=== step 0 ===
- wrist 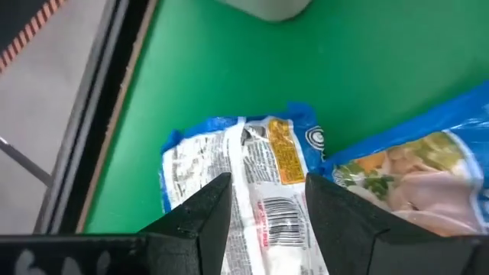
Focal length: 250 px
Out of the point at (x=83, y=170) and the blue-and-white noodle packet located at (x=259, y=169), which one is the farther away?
The point at (x=83, y=170).
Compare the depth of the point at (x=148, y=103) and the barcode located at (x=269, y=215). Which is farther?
The point at (x=148, y=103).
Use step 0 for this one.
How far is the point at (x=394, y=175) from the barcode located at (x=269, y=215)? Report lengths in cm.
6.9 cm.
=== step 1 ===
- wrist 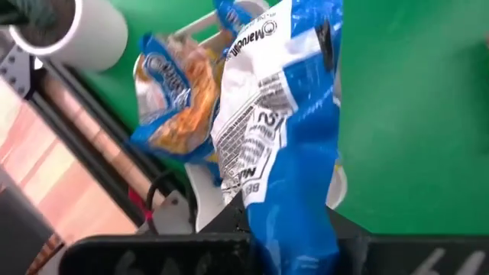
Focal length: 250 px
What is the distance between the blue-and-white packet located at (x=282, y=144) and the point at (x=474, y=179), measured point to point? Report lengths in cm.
30.0 cm.
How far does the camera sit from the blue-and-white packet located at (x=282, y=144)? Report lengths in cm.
6.2 cm.
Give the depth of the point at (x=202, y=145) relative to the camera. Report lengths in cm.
20.1 cm.
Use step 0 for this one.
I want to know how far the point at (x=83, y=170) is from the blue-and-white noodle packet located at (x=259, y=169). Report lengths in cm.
16.9 cm.
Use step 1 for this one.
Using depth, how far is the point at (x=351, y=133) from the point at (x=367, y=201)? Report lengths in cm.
7.8 cm.
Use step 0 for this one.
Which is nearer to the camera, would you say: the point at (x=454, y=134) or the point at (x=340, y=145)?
The point at (x=454, y=134).
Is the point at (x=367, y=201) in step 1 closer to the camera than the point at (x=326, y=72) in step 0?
No.
